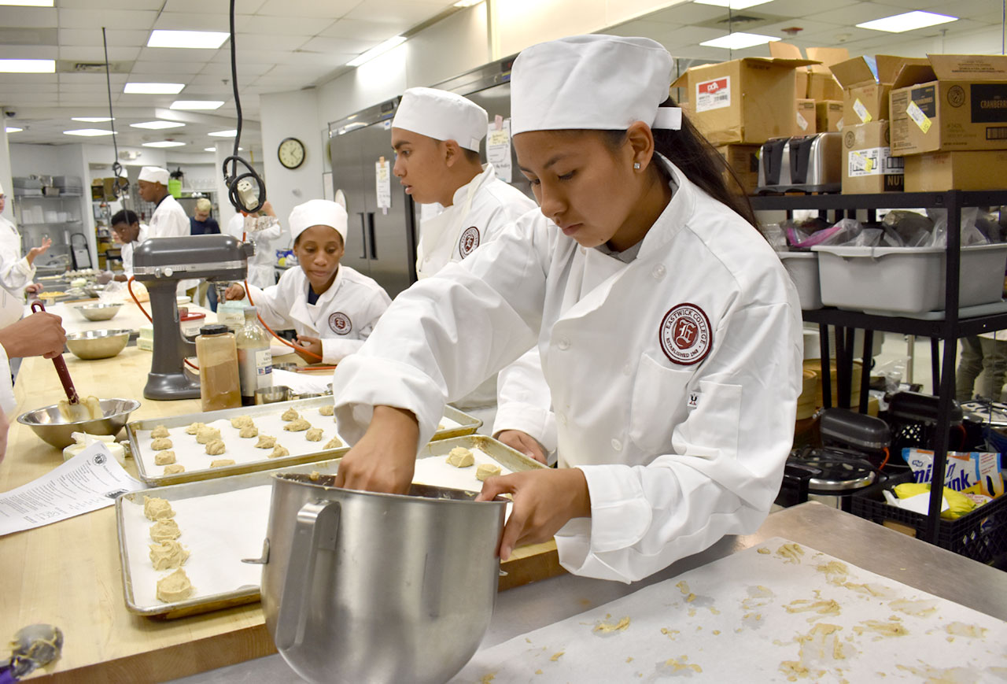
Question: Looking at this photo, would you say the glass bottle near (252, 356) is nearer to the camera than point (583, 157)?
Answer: No.

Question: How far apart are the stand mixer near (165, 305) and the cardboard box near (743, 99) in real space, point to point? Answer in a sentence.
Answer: The segment joining the stand mixer near (165, 305) and the cardboard box near (743, 99) has a length of 1.7 m.

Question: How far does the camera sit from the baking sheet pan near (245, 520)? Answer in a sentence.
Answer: The photo places the baking sheet pan near (245, 520) at a depth of 1.7 m.

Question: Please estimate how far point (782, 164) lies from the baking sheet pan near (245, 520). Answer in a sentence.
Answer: As the crow flies, point (782, 164) to the baking sheet pan near (245, 520) is 2.0 m.

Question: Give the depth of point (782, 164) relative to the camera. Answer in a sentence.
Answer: The distance from the camera to point (782, 164) comes out to 3.0 m.

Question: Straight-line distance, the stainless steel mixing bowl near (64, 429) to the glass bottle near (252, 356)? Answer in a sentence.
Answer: The straight-line distance between the stainless steel mixing bowl near (64, 429) and the glass bottle near (252, 356) is 0.4 m.

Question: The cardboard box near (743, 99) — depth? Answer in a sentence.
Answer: The estimated depth of the cardboard box near (743, 99) from the camera is 3.1 m.

